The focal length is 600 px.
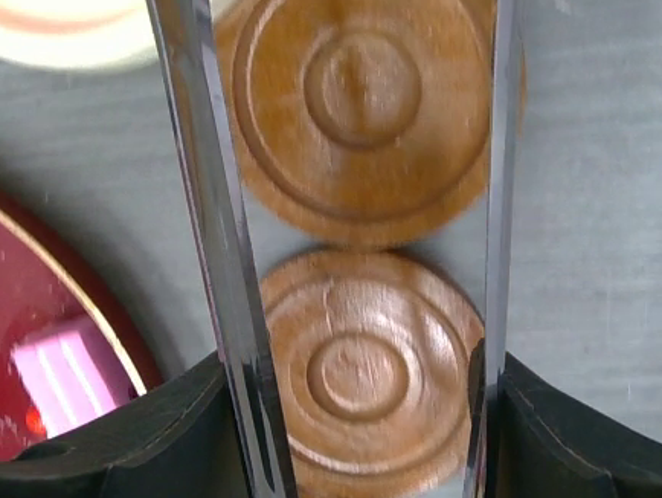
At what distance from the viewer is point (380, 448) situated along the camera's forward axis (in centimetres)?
23.8

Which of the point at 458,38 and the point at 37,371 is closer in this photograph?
the point at 458,38

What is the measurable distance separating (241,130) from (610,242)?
13.9 centimetres

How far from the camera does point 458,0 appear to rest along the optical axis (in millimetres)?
192

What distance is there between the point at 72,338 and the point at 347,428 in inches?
4.35

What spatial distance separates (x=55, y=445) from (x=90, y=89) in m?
0.185

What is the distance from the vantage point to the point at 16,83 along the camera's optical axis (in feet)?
0.790

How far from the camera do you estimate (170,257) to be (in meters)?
0.246

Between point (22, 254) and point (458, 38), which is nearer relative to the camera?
point (458, 38)

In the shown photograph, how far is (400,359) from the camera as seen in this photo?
0.752 feet

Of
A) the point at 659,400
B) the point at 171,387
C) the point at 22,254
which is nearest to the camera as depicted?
the point at 171,387

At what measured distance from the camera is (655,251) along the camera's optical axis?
207 millimetres

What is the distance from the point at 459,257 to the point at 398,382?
2.16 inches

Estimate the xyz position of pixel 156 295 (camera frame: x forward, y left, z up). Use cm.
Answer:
(25.1, 7.1, -1.9)

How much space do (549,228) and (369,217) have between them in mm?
66

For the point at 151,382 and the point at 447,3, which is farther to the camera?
the point at 151,382

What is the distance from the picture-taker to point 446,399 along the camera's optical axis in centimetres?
22.7

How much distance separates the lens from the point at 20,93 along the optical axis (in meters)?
0.241

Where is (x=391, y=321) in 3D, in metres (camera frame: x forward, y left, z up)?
(0.224, -0.023, -0.027)

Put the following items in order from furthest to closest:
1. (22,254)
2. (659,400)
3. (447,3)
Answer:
(22,254) → (659,400) → (447,3)

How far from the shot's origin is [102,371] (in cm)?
23.0

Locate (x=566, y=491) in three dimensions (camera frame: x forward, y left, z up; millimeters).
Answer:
(70, -29, -30)

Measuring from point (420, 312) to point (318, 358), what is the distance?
0.151 feet
